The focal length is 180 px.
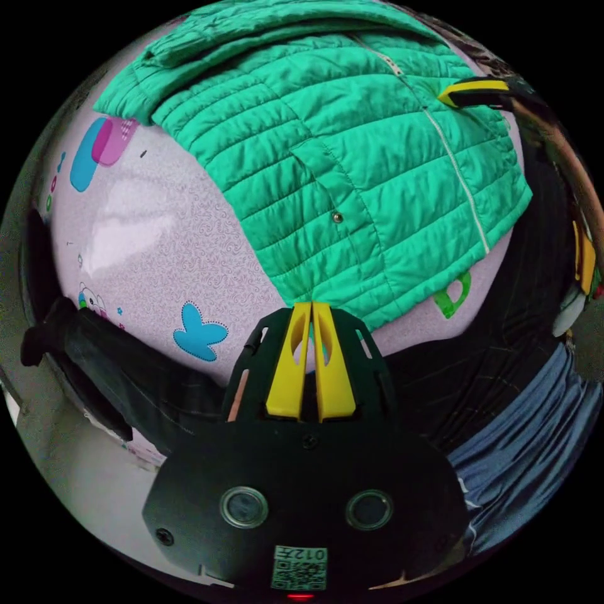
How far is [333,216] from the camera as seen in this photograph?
13.6 cm

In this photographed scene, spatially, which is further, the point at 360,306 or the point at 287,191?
the point at 360,306

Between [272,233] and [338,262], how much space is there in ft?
0.212

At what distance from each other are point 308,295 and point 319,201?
8.8 cm

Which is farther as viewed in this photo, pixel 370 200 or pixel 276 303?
pixel 276 303

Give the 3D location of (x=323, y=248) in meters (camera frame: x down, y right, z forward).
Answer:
(-0.053, 0.016, 0.153)

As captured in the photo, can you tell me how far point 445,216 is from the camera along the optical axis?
5.51 inches

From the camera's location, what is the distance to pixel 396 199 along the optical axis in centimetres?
12.7

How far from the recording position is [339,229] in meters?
0.143

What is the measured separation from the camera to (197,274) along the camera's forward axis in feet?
0.570

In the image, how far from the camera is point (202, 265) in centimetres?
17.1

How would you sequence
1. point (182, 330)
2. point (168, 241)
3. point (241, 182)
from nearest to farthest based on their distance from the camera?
point (241, 182) < point (168, 241) < point (182, 330)

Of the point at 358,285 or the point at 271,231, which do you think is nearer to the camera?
the point at 271,231

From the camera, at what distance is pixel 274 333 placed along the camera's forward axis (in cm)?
9.4

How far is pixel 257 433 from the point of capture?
4.8 cm

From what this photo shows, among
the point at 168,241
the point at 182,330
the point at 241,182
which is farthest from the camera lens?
the point at 182,330

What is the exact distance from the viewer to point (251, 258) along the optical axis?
174mm

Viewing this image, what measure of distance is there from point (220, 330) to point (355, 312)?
0.166 m

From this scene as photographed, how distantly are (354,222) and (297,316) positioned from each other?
0.095 metres

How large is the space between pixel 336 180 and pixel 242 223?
3.27 inches

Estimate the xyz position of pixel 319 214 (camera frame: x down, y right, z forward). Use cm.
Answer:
(-7.8, 1.2, 13.6)

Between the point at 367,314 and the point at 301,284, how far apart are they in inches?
3.13

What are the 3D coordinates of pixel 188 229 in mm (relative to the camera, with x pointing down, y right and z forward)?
(-82, -123, 151)
